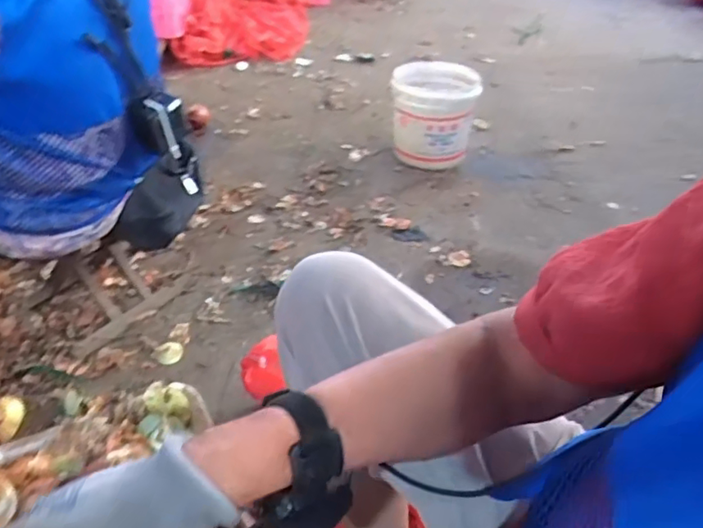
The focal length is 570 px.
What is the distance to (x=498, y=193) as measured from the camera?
1.626 metres

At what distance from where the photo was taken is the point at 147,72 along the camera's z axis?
2.914 feet

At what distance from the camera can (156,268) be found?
50.56 inches

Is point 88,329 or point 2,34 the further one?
point 88,329

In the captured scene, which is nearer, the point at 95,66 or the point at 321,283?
the point at 321,283

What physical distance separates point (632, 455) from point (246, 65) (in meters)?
2.414

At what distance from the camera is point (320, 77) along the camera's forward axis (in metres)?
2.352

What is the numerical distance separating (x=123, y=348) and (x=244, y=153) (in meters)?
0.893

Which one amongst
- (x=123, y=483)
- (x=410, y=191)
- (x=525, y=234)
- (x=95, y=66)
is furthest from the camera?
(x=410, y=191)

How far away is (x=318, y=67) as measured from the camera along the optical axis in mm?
2474

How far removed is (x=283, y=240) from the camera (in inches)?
53.34

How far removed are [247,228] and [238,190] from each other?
187mm

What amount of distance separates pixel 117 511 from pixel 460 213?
4.240 feet

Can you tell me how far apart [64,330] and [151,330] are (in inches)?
6.31

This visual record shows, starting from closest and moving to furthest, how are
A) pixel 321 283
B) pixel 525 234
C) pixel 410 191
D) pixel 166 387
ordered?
pixel 321 283 → pixel 166 387 → pixel 525 234 → pixel 410 191

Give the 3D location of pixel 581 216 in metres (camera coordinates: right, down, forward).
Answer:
(0.617, -0.126, 1.526)

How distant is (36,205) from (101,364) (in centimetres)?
33.6

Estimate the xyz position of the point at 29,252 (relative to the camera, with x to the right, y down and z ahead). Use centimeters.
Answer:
(-50.5, -1.7, 89.3)

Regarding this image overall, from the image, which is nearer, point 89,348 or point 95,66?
point 95,66

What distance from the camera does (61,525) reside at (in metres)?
0.293

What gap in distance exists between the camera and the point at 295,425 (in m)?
0.334

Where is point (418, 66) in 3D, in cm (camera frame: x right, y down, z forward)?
(20.5, -60.4, 174.3)

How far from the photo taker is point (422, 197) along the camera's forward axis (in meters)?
1.576
